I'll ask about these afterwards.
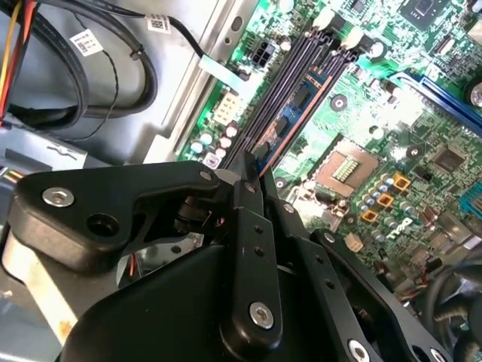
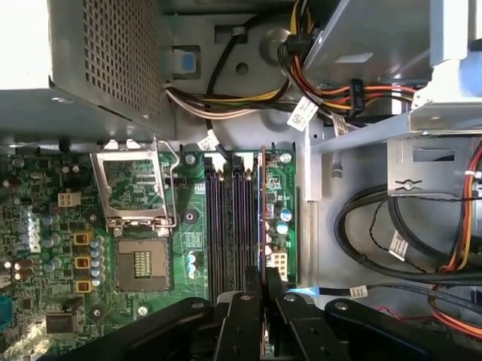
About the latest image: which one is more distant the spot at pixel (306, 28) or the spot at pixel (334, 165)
spot at pixel (334, 165)
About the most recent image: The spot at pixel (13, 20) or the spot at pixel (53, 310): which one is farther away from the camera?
spot at pixel (53, 310)
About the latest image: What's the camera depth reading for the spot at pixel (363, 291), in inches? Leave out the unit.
8.7
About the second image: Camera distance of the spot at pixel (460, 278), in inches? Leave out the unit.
7.8
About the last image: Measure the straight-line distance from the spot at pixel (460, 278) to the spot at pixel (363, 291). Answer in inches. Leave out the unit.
2.5
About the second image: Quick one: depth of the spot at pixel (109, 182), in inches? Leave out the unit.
8.7
